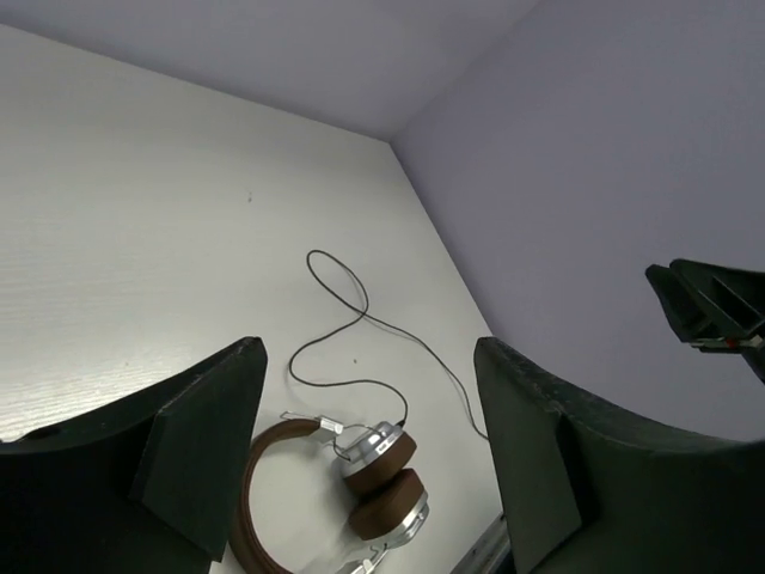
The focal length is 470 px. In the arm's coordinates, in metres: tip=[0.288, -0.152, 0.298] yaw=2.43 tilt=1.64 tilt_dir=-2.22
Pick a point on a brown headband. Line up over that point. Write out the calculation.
Brown headband: at (248, 549)
Spot straight below the gripper: (78, 547)
Error right in the picture ≈ 0.114 m
Error up in the picture ≈ 0.016 m
Picture right, in the arm's axes = (cos(yaw), sin(yaw)) = (cos(2.43), sin(2.43)) = (-0.757, 0.653)
Picture up, in the arm's axes = (-sin(yaw), cos(yaw)) = (-0.653, -0.757)
Move = error right × picture right + error up × picture up = 0.114 × (-0.757, 0.653) + 0.016 × (-0.653, -0.757) = (-0.097, 0.062) m
Target = tip + move = (0.288, -0.152) + (-0.097, 0.062) = (0.191, -0.090) m
Distance to move = √((-0.097)² + 0.062²) = 0.115 m
Already lined up (within 0.02 m)? 0.115 ≥ 0.02, so no
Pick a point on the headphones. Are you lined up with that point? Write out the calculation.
Headphones: at (391, 511)
Spot straight below the gripper: (78, 547)
Error right in the picture ≈ 0.231 m
Error up in the picture ≈ 0.062 m
Picture right, in the arm's axes = (cos(yaw), sin(yaw)) = (cos(2.43), sin(2.43)) = (-0.757, 0.653)
Picture up, in the arm's axes = (-sin(yaw), cos(yaw)) = (-0.653, -0.757)
Move = error right × picture right + error up × picture up = 0.231 × (-0.757, 0.653) + 0.062 × (-0.653, -0.757) = (-0.215, 0.104) m
Target = tip + move = (0.288, -0.152) + (-0.215, 0.104) = (0.073, -0.048) m
Distance to move = √((-0.215)² + 0.104²) = 0.239 m
Lined up (within 0.02 m)? 0.239 ≥ 0.02, so no
